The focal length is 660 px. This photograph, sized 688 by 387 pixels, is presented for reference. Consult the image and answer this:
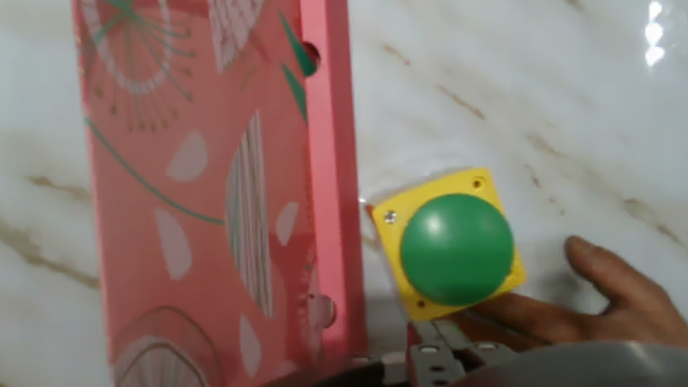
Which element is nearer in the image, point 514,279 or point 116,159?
point 116,159

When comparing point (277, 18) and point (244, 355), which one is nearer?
point (244, 355)

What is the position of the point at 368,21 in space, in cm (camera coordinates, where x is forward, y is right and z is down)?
(42.5, 1.6, -11.1)

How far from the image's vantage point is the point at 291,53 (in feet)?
1.245

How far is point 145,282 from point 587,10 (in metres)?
0.336

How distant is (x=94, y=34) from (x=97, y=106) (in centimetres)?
2.5

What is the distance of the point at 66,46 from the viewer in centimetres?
41.0

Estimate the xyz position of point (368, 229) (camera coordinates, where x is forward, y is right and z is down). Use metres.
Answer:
(0.436, 0.016, 0.024)

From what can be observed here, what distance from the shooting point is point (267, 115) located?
1.148ft

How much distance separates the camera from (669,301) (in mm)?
424

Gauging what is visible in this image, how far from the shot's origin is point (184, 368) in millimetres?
268

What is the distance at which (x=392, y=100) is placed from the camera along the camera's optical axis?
0.430m

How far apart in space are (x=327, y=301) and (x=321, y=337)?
0.023m

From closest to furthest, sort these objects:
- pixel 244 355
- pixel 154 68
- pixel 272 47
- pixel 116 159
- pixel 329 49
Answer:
pixel 116 159
pixel 154 68
pixel 244 355
pixel 272 47
pixel 329 49

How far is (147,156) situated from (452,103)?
0.239m

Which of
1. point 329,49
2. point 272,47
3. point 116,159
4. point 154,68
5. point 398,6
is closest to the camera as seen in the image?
point 116,159

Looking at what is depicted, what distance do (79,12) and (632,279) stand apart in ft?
1.188

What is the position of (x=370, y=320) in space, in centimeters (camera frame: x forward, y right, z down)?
(44.1, 1.7, 8.4)

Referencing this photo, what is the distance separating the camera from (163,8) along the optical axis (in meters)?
0.262

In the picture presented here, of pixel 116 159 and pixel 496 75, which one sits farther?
pixel 496 75

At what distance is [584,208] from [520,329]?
0.098 m

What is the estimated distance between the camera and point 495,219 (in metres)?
0.354

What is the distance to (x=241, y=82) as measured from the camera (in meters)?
0.322
